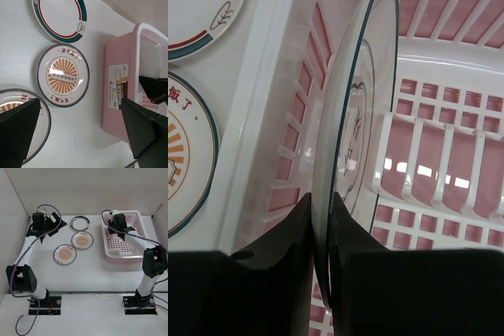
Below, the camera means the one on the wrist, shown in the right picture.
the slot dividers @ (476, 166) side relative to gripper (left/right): right
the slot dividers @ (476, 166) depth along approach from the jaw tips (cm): 8.1
